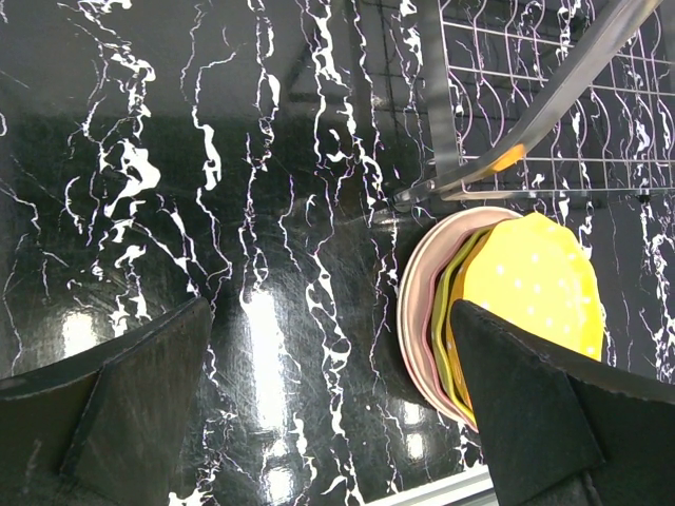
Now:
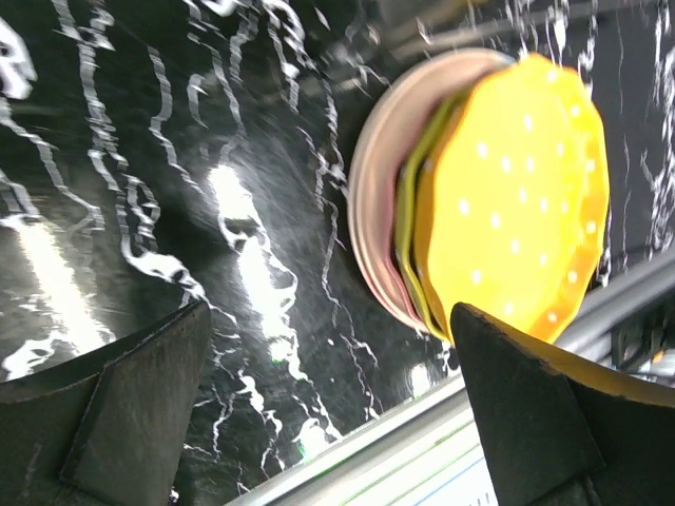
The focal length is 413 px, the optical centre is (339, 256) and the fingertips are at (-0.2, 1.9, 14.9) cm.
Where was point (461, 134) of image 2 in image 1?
[483, 251]
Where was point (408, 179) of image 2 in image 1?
[445, 278]
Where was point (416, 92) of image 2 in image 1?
[454, 226]
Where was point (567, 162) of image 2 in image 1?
[568, 295]
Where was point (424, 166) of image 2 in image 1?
[457, 270]
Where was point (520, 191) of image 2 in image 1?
[529, 306]
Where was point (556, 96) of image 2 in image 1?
[556, 244]
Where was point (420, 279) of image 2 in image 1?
[448, 353]
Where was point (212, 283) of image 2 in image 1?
[290, 334]
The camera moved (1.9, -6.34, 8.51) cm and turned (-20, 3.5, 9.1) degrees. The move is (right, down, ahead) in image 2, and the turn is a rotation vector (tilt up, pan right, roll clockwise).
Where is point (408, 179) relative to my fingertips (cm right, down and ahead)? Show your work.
In image 1: (445, 278)
Lens distortion: small
Corrected for the turn = (445, 278) rotated by (20, -3.5, -9.1) degrees = (413, 115)
Parallax in y = 115 - 179 = -64 px
Pixels from centre = 115 - 256 = -141 px
Depth = (focal length * move down - pixels from centre * move ahead) / parallax = (413 * (-6.34) - (-141) * 8.51) / (-64) = (-2618.42 - (-1199.91)) / (-64) = -1418.51 / (-64) = 22.2 cm
Right of the camera = (x - centre x) * depth / focal length = (408 - 339) * 22.2 / 413 = 3.7 cm
Down from the camera = (y - centre y) * depth / focal length = (179 - 256) * 22.2 / 413 = -4.1 cm
Offset = (right, down, depth) - fingertips = (3.7, -4.1, 22.2) - (-0.2, 1.9, 14.9) = (3.9, -6.0, 7.3) cm
If I closed now, would that point be between the fingertips? no
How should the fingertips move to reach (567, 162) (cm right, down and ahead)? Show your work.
In image 1: (568, 295)
Lens distortion: small
Corrected for the turn = (568, 295) rotated by (20, -3.5, -9.1) degrees = (537, 114)
Parallax in y = 114 - 162 = -48 px
Pixels from centre = 114 - 256 = -142 px
Depth = (focal length * move down - pixels from centre * move ahead) / parallax = (413 * (-6.34) - (-142) * 8.51) / (-48) = (-2618.42 - (-1208.42)) / (-48) = -1410 / (-48) = 29.4 cm
Right of the camera: about 16.5 cm
Down from the camera: about -6.8 cm
Offset = (right, down, depth) - fingertips = (16.5, -6.8, 29.4) - (-0.2, 1.9, 14.9) = (16.7, -8.7, 14.5) cm
If I closed now, would that point be between the fingertips? no
